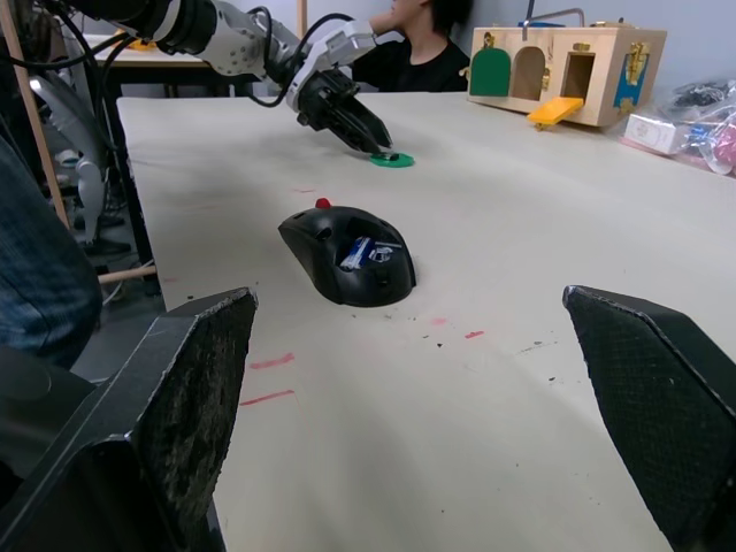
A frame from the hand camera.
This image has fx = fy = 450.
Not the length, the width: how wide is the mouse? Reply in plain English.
Width-wise, the mouse comes in at 5.9 centimetres.
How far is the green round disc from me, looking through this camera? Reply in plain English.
The z-distance from the camera to the green round disc is 48.5 centimetres.
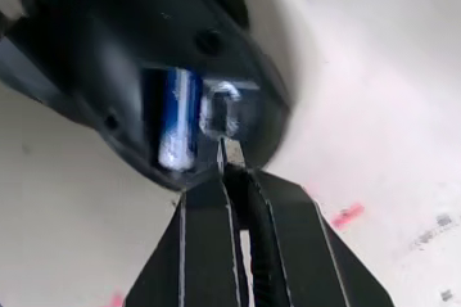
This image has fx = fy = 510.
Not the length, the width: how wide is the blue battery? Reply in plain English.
Width-wise, the blue battery comes in at 1.2 centimetres.
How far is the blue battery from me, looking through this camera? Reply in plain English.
The z-distance from the camera to the blue battery is 16.3 centimetres.
